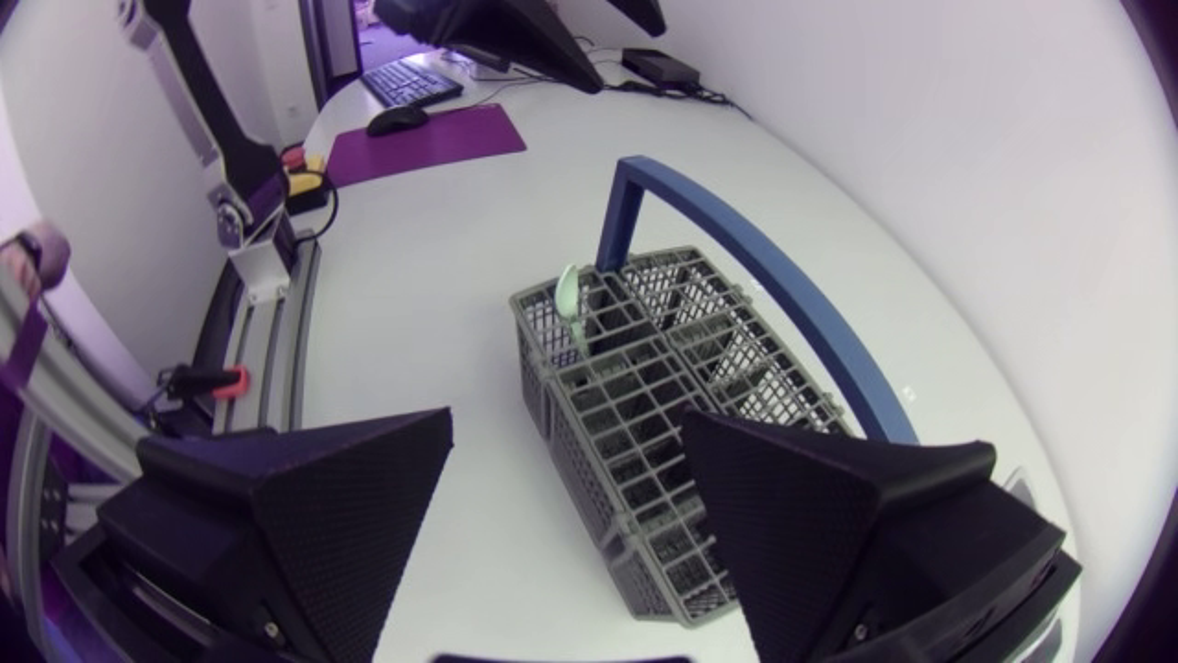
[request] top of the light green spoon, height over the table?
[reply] 14.0 cm.
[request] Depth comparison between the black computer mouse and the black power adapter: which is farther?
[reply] The black power adapter.
